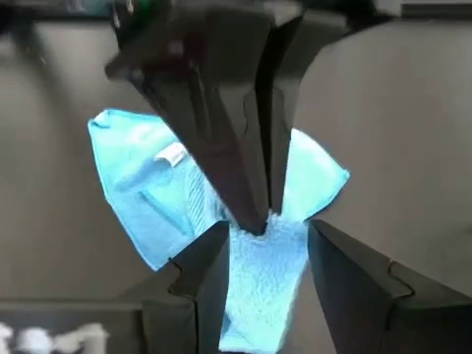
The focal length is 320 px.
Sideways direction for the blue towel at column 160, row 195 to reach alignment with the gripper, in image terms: right.
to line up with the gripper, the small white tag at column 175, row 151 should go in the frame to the right.
